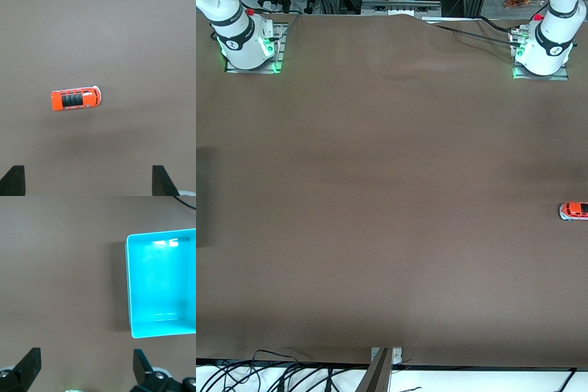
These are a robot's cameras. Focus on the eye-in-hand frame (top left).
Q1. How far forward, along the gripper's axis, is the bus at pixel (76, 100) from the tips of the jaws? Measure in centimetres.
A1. 35.7 cm

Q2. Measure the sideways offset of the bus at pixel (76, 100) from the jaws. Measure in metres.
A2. left 0.053 m

